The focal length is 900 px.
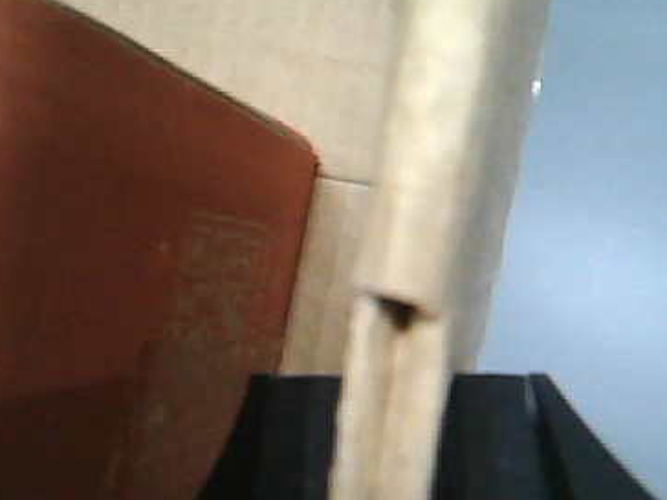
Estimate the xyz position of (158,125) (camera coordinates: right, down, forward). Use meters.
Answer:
(-0.027, -0.020, 0.144)

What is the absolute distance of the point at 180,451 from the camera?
0.607 ft

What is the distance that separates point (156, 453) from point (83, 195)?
0.067 metres

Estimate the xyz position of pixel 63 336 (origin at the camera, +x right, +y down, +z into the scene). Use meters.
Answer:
(-0.037, 0.012, 0.130)

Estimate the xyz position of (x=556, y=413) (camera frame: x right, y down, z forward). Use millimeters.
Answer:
(24, 18, 99)

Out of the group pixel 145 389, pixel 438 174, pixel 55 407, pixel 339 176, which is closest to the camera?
pixel 438 174

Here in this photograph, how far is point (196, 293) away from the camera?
17.2 cm

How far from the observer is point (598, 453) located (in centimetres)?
9.1

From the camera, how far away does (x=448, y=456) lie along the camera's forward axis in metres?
0.093

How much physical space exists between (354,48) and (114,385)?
139 millimetres

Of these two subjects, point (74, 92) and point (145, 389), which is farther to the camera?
point (145, 389)

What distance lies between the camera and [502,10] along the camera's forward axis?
0.084 metres

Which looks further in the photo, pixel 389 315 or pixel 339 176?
pixel 339 176

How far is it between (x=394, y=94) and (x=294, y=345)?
0.172m

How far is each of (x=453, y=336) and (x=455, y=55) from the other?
29 mm

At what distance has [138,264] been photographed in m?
0.145

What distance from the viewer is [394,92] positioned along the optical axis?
86mm

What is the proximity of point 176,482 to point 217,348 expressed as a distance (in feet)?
0.089

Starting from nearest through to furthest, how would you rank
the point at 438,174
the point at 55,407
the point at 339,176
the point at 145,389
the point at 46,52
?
1. the point at 438,174
2. the point at 46,52
3. the point at 55,407
4. the point at 145,389
5. the point at 339,176

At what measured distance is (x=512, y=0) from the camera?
8.7 cm

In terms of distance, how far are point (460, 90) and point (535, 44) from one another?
171 millimetres

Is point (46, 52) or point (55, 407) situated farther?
point (55, 407)

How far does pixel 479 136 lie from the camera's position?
8.9cm
